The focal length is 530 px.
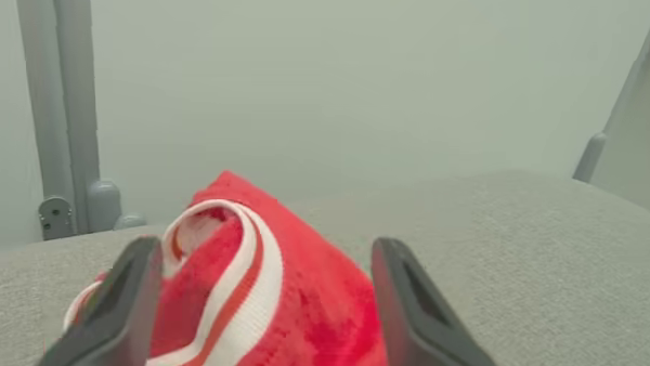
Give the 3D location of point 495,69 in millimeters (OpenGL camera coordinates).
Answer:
(264, 175, -886)

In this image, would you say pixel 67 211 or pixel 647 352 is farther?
pixel 67 211

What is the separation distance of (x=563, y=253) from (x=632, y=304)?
0.060m

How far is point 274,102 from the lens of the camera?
2.315ft

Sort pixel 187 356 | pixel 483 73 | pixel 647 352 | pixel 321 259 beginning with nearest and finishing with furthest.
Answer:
pixel 187 356 → pixel 321 259 → pixel 647 352 → pixel 483 73

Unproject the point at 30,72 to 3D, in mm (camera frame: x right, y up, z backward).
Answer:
(-303, 117, -523)

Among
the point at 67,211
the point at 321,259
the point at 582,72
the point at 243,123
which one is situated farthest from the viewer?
the point at 582,72

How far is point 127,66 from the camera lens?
585 mm

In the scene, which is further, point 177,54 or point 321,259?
point 177,54

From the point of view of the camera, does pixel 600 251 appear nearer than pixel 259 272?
No

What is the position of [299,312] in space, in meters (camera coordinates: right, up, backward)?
(-0.006, -0.033, -0.135)

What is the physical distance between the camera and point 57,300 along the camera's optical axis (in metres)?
0.273

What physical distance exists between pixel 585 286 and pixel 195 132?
18.23 inches

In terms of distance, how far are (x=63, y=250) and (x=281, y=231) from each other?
238 mm

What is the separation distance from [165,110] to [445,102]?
44.3cm

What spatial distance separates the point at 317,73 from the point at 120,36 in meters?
0.261

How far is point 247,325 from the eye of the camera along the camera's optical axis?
0.122 metres

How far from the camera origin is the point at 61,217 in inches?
23.63

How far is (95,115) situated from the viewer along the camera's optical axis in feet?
1.934

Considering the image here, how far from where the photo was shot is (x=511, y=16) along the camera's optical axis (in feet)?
2.783

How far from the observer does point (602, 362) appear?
313mm

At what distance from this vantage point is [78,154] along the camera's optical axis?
1.958 feet

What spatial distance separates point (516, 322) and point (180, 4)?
46.8 centimetres
